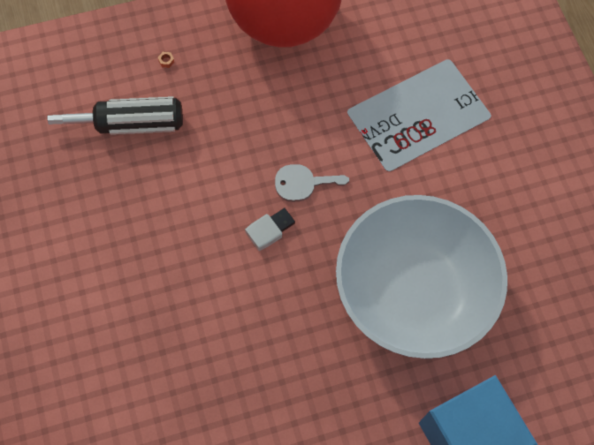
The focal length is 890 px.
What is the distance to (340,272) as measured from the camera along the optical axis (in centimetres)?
53.2

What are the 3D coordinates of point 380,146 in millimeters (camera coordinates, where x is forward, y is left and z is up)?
(598, -56, 52)

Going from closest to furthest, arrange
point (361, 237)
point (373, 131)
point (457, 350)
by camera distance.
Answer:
1. point (457, 350)
2. point (361, 237)
3. point (373, 131)

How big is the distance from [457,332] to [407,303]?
0.119 feet

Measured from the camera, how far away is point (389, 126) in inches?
23.78

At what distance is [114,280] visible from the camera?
1.835ft

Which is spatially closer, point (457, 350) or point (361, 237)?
point (457, 350)

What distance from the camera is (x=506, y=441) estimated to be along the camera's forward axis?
1.590ft

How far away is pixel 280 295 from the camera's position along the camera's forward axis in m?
0.558

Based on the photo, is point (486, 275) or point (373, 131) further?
point (373, 131)

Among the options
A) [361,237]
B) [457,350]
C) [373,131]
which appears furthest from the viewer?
[373,131]

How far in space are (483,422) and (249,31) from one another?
0.292 metres

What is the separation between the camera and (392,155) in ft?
1.955

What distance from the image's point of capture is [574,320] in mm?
557

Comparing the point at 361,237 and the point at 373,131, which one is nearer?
the point at 361,237

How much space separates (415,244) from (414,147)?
71mm

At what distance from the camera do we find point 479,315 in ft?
1.766

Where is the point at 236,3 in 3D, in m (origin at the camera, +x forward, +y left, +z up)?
(0.580, 0.040, 0.144)

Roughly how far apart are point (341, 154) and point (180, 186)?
0.360 feet

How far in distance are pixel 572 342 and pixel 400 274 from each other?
0.114 metres

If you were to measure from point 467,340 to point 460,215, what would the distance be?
8.0 centimetres

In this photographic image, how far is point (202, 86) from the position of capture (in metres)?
0.613

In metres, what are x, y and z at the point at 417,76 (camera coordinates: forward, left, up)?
(0.619, -0.085, 0.102)
